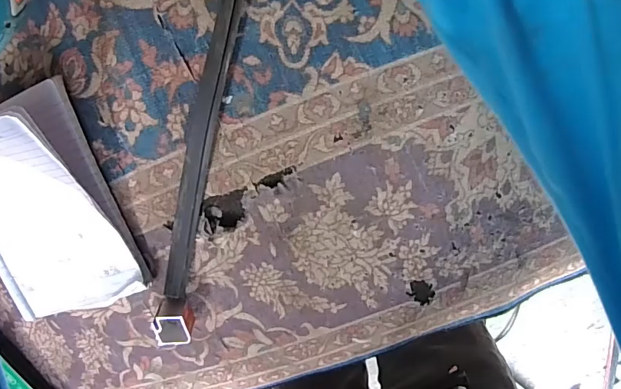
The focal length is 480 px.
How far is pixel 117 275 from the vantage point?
381 millimetres

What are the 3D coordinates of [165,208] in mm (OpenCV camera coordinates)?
(-117, 11, 370)

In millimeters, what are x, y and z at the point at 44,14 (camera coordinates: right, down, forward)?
(-208, -138, 306)

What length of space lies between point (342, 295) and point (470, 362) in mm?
222

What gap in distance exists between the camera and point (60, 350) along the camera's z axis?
430mm

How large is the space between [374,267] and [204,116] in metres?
0.188

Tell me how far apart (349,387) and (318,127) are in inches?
16.32

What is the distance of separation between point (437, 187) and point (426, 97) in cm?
7.4

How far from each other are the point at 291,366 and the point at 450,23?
34.3 cm

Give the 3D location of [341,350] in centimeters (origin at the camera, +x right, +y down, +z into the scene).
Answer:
(2.9, 14.9, 43.4)

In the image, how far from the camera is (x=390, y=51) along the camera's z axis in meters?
0.331

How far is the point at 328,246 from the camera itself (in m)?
0.391

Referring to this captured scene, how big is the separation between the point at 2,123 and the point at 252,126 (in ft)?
0.622

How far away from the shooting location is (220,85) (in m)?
0.329

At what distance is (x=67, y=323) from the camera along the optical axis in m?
0.417

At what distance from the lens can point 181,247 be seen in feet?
1.229

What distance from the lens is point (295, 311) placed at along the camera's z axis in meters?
0.414

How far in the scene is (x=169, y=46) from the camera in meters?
0.324
